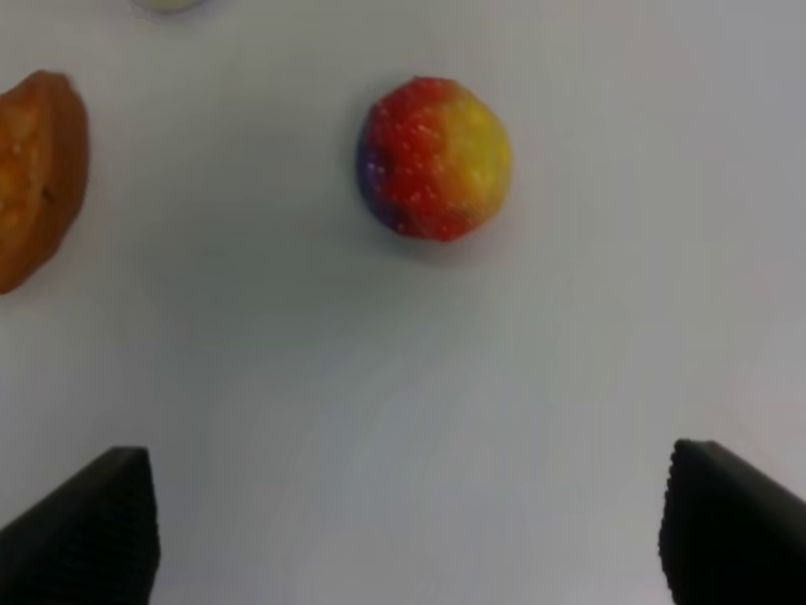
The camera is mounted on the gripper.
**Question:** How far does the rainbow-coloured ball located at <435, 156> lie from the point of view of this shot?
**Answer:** Maybe 0.306 meters.

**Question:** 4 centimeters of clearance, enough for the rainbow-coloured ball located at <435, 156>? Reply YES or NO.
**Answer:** NO

